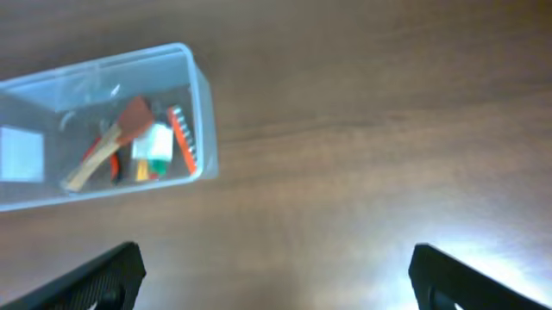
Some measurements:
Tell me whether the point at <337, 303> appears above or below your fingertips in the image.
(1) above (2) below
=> 2
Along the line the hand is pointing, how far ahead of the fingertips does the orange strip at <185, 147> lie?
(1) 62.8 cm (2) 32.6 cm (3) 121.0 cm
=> 2
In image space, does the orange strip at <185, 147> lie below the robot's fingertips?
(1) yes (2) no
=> 2
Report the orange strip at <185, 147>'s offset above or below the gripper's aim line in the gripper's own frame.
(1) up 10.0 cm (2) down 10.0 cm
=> 2
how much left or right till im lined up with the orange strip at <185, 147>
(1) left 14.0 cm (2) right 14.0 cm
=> 1
